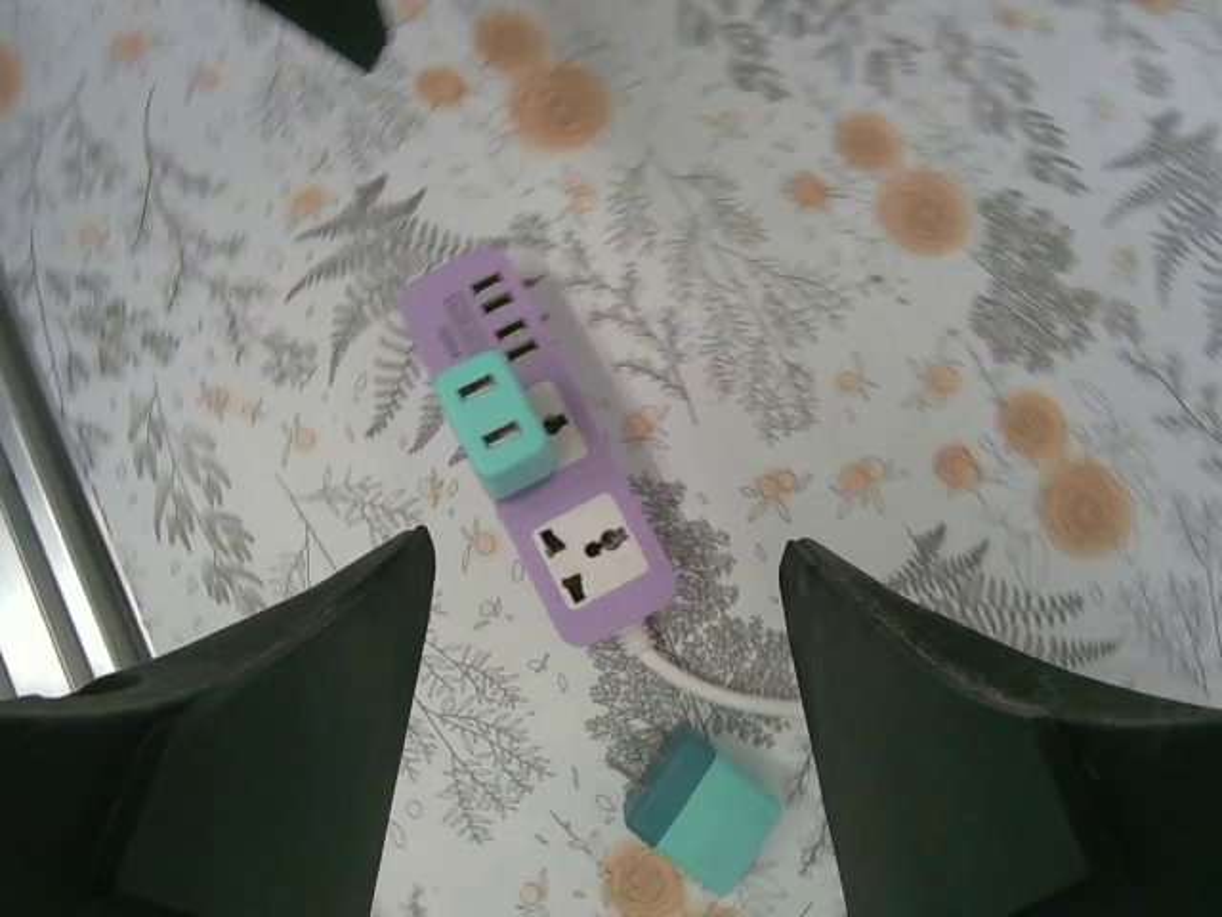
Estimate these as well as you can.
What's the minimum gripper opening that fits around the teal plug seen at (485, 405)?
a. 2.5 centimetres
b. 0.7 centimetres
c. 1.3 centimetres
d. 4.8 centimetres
a
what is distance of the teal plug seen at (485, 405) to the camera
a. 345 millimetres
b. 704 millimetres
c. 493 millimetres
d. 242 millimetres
d
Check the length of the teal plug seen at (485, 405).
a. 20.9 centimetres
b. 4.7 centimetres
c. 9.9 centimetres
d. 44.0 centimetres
b
